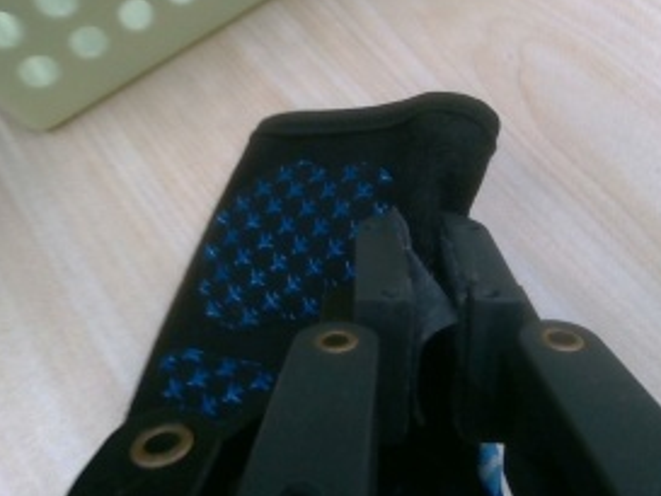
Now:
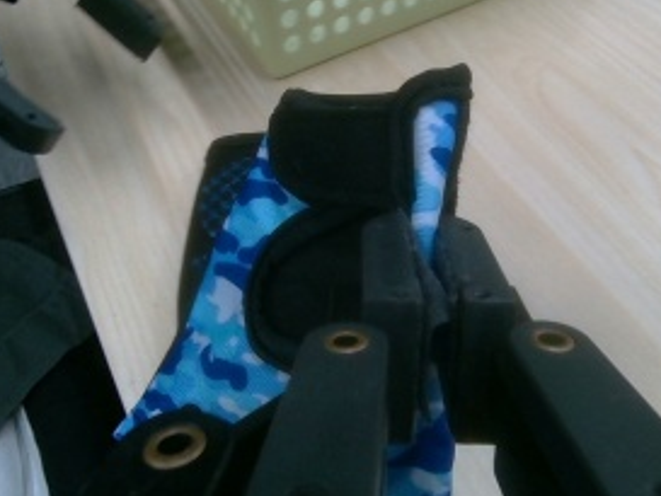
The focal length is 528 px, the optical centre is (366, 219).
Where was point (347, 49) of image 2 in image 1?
[168, 54]
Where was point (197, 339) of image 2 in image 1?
moved
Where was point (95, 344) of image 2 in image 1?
out of view
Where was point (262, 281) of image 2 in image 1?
moved
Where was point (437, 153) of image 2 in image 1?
moved
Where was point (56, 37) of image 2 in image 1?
out of view
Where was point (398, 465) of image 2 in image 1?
moved
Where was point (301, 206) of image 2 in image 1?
moved
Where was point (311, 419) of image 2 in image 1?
on the gripper
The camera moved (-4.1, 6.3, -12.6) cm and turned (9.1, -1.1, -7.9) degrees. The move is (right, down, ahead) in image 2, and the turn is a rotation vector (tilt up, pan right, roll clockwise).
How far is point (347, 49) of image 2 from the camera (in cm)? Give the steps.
In image 1: (168, 54)
Lens distortion: small
Without the rotation = (168, 54) rotated by (-9.1, 1.1, 7.9) degrees = (205, 119)
Parallax in x = 205 − 347 = -142 px
Pixels from centre = 205 − 366 = -161 px
Depth = (focal length × move right − pixels from centre × move ahead) ÷ parallax = (528 × (-4.1) − (-161) × (-12.6)) ÷ (-142) = (-2164.8 − 2028.6) ÷ (-142) = -4193.4 ÷ (-142) = 29.5 cm
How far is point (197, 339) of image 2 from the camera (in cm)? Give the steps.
In image 1: it moved, so can't triangulate
Depth by eye ≈ 13.2 cm
